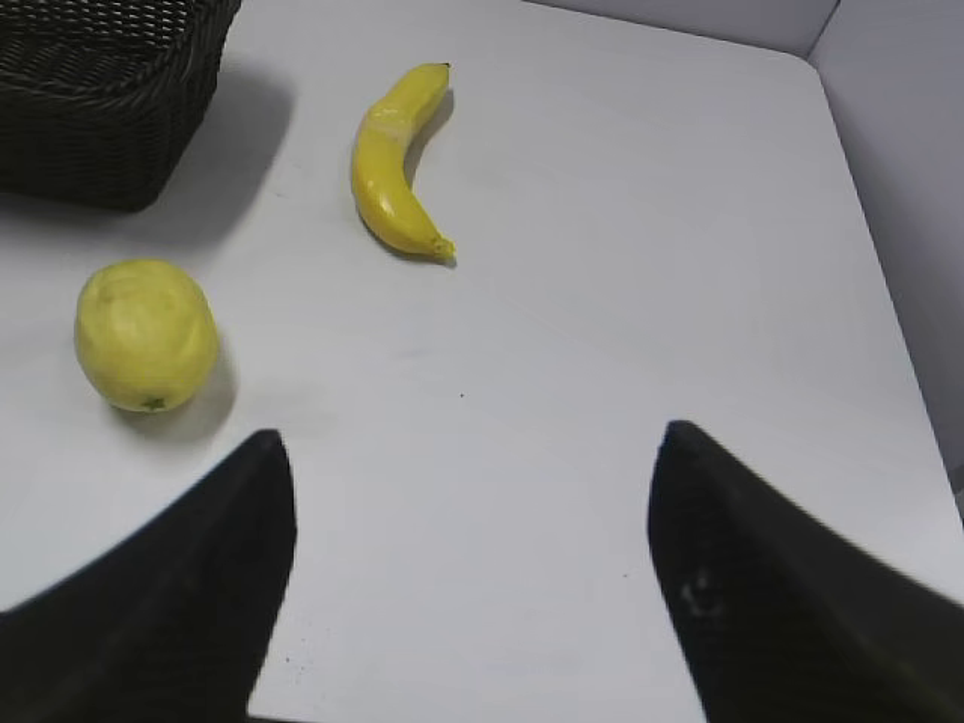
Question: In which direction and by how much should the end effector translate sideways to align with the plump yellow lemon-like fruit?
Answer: left by 15.3 cm

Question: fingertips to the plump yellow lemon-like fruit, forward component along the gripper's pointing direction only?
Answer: 22.6 cm

